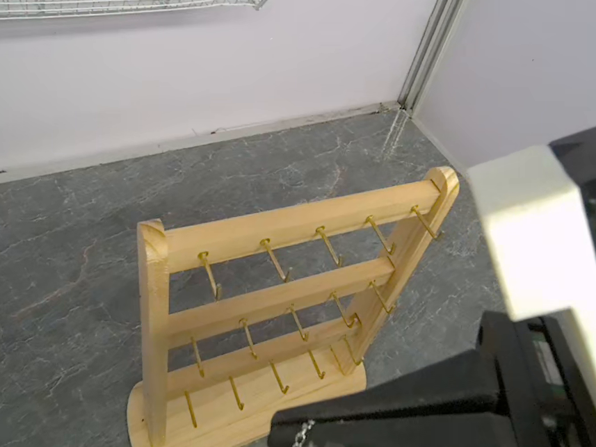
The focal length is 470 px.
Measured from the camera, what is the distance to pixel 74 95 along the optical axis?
2.036 ft

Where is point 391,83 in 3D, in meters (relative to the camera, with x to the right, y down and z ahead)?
(0.188, -0.264, 0.929)

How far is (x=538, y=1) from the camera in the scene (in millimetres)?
718

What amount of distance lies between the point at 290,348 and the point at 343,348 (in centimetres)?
8.1

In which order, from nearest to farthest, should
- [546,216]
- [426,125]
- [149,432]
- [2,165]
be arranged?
[546,216] → [149,432] → [2,165] → [426,125]

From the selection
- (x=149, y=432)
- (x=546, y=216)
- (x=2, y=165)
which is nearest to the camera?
(x=546, y=216)

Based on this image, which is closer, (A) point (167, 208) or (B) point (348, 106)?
(A) point (167, 208)

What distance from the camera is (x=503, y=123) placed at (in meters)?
0.810

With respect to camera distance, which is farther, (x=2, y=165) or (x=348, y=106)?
(x=348, y=106)

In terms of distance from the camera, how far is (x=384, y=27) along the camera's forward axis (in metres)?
0.814

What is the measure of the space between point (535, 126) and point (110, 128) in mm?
667

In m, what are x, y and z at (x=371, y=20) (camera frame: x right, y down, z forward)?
(0.127, -0.325, 0.790)

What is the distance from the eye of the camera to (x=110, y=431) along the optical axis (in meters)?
0.457

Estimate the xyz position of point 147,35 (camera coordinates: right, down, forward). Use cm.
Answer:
(-19.8, -23.3, 61.5)

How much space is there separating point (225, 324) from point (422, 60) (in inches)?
28.48

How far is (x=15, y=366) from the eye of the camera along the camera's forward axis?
0.475m

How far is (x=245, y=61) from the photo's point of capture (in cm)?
71.8

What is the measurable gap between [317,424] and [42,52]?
0.581 metres

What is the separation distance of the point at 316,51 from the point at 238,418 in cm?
55.0

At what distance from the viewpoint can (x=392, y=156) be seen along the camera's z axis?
82.5 cm

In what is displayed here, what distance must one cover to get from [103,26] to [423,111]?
626mm

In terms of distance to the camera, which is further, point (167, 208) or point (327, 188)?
point (327, 188)

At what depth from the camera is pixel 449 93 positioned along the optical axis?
2.940ft
